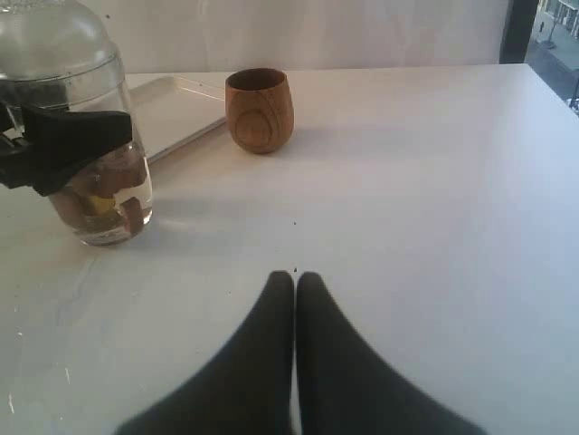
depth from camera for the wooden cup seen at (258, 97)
I'd estimate 17.1 in.
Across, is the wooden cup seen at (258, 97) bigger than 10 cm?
no
